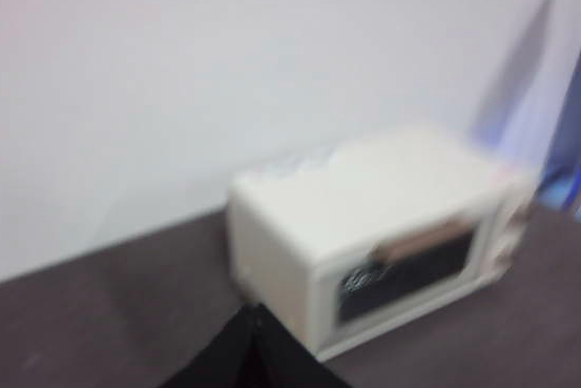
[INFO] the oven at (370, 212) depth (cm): 57
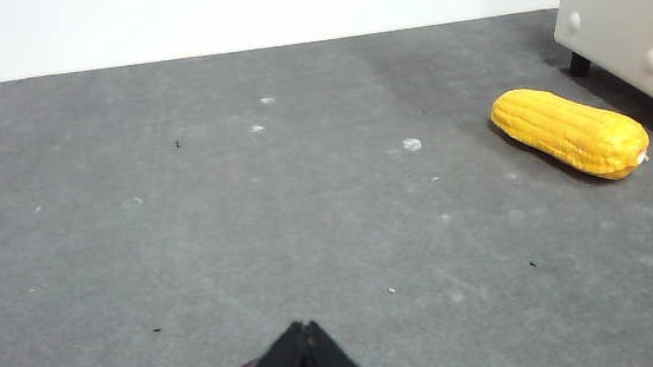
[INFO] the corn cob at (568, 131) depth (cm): 38
